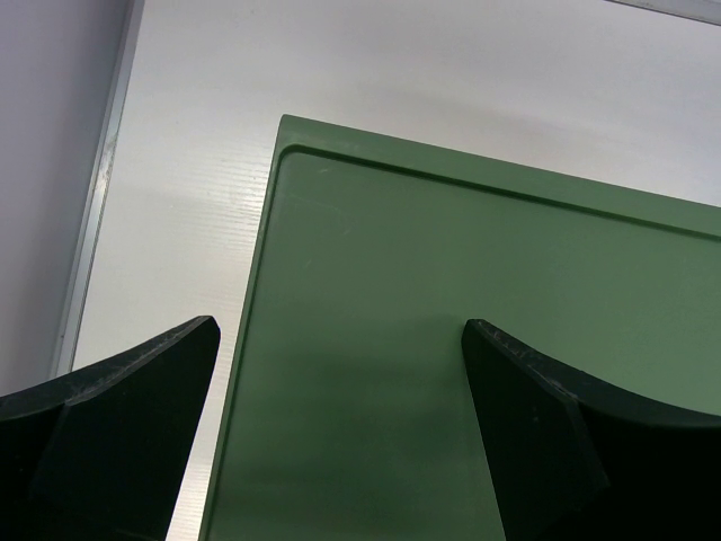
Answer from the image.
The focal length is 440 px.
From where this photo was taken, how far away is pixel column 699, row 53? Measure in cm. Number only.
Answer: 41.5
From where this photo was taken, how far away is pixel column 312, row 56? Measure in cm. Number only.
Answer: 38.1
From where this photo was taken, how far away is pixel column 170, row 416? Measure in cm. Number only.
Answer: 11.4
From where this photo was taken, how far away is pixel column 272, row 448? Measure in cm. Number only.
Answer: 14.4
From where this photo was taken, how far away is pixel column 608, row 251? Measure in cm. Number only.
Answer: 15.9
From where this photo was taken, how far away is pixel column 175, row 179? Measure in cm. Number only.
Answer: 36.3
